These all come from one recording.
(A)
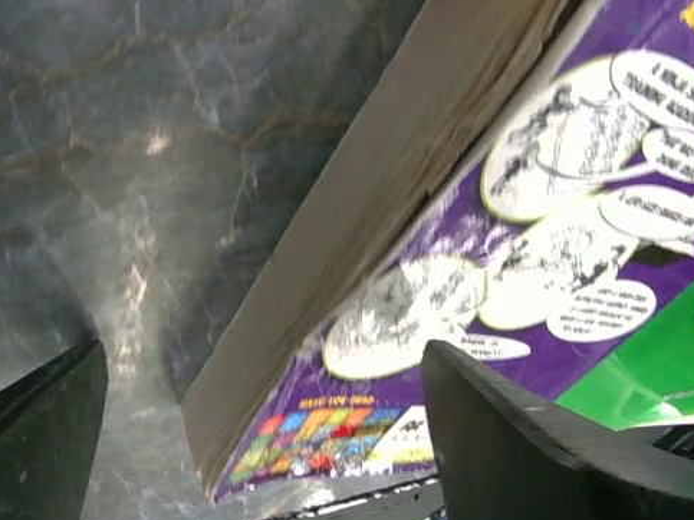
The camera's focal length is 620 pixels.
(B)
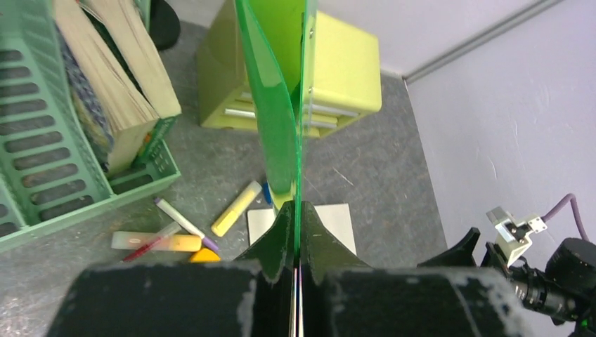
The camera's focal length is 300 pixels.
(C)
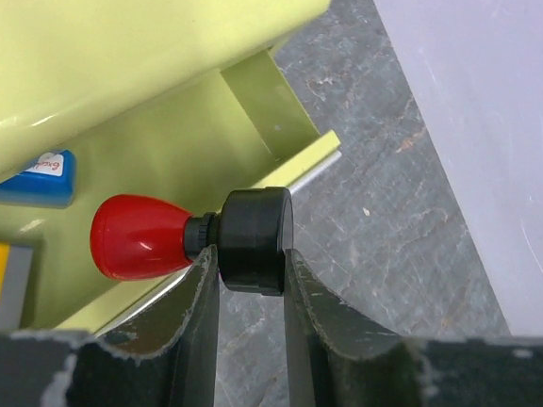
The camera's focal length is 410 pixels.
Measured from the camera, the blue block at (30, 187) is 17.8 centimetres away.
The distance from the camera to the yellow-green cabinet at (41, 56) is 13.6 centimetres.
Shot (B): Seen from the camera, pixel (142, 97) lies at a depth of 28.5 centimetres.
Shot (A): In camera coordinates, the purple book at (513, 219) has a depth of 13.8 centimetres.
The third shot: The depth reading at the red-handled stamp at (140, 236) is 15.1 centimetres.
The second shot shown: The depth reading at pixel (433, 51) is 89.1 centimetres.
